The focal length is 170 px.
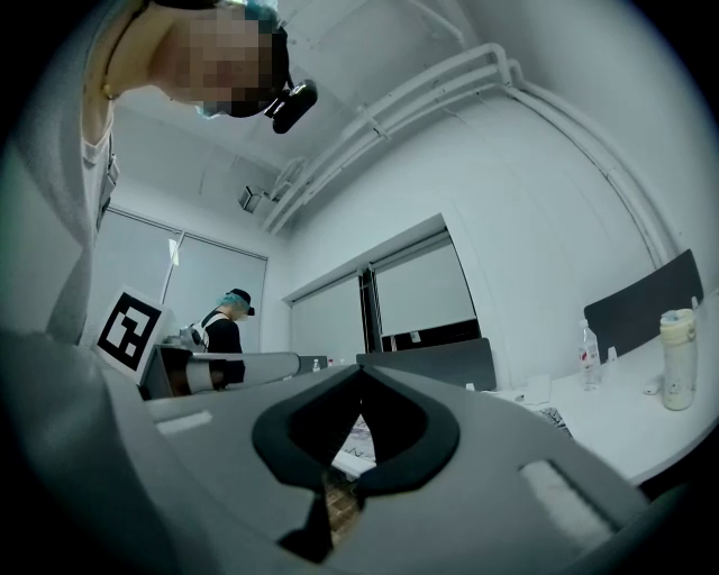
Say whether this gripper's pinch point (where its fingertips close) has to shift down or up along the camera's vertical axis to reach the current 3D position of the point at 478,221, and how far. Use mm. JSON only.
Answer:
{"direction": "up", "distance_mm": 398}

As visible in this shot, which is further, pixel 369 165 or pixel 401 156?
pixel 369 165

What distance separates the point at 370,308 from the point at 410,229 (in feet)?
2.33

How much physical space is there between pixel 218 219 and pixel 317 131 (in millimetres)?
1740

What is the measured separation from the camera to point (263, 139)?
1697 millimetres

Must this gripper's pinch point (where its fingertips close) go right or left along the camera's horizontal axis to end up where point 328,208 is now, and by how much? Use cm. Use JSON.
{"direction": "left", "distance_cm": 40.8}

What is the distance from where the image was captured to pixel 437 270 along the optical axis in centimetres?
109.9

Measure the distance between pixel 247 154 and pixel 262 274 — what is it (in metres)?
1.83

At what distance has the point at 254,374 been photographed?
110 mm

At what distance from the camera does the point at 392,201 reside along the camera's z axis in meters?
1.25

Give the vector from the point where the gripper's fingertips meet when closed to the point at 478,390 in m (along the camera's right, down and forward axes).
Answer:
(0.508, 0.413, 0.477)

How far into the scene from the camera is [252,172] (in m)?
2.26

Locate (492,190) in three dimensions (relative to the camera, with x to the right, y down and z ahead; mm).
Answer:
(752, -544, 768)

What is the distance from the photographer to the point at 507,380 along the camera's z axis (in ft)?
1.85

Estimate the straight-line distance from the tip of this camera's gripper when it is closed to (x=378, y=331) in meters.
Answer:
1.26

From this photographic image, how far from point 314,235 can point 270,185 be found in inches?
61.94

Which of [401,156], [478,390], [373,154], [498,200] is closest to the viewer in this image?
[478,390]

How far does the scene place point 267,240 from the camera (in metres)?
2.27

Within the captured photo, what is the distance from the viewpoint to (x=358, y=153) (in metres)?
1.40

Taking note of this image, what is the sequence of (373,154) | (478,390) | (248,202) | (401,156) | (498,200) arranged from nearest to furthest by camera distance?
(478,390) < (498,200) < (401,156) < (373,154) < (248,202)

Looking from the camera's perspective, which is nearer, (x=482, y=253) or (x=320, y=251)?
(x=482, y=253)

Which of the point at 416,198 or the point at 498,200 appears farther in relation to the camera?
the point at 416,198

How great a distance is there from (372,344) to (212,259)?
2.05 metres

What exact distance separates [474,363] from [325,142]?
108.44 inches

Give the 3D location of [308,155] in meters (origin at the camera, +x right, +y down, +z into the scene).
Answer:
(-0.783, -1.831, 2.012)

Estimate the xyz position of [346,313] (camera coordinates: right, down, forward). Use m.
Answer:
(-0.152, 0.274, 1.517)

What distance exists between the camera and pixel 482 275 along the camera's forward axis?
29.27 inches
